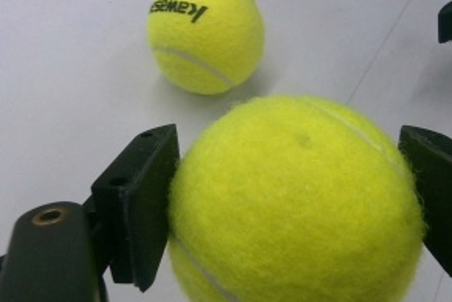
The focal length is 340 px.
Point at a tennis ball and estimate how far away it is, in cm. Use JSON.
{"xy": [294, 211], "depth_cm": 7.7}
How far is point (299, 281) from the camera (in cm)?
7.6
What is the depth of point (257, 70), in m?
0.233
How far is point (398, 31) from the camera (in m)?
0.271
